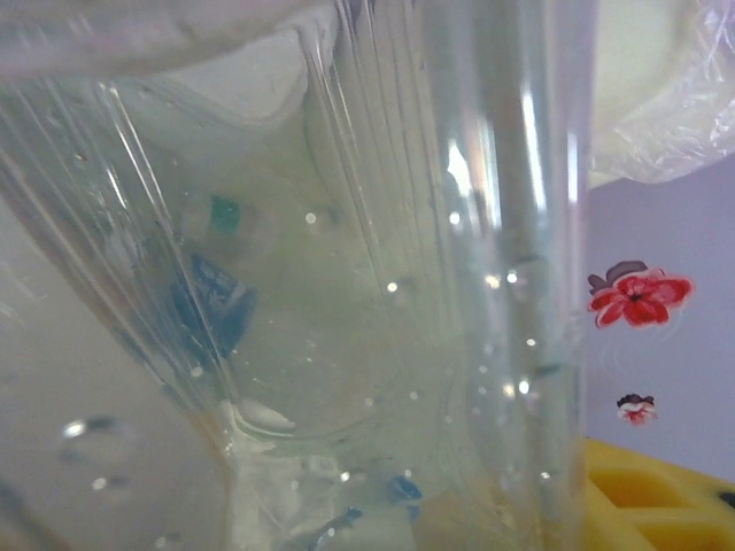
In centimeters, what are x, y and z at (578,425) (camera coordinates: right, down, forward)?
(27.7, 19.7, 58.8)

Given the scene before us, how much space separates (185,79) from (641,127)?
10.58 inches

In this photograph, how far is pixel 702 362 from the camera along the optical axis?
1.659 feet

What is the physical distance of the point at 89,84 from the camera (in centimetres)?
23.8

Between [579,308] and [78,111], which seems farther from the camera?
[579,308]

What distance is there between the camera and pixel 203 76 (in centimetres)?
25.9

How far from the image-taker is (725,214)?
19.81 inches

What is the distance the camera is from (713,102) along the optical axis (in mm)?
248

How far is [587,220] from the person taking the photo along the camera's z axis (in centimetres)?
61.0

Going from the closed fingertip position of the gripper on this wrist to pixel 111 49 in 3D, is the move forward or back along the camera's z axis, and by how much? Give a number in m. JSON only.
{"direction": "forward", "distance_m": 0.138}

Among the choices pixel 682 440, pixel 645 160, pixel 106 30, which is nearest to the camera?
pixel 106 30

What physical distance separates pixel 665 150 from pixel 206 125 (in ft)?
0.929

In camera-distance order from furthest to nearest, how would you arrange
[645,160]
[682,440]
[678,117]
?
1. [682,440]
2. [645,160]
3. [678,117]

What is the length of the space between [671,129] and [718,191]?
1.078 ft

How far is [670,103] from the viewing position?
9.93 inches

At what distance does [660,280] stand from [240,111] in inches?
20.54

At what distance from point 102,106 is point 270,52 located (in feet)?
0.331

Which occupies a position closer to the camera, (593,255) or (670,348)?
(670,348)

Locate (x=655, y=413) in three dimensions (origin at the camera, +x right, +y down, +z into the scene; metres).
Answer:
(0.344, 0.166, 0.534)

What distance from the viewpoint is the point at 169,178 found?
266mm

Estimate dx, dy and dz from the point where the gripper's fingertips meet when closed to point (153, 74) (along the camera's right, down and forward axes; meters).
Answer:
(-0.119, -0.141, 0.151)

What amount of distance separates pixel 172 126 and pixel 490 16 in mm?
197

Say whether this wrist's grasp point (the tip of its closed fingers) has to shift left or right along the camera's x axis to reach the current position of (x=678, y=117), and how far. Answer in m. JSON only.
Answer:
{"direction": "right", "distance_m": 0.178}

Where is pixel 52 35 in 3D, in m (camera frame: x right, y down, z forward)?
(-0.158, -0.121, 0.225)

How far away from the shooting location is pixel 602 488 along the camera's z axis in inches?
2.86

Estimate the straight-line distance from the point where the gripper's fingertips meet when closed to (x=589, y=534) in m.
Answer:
0.049

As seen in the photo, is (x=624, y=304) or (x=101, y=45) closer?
(x=101, y=45)
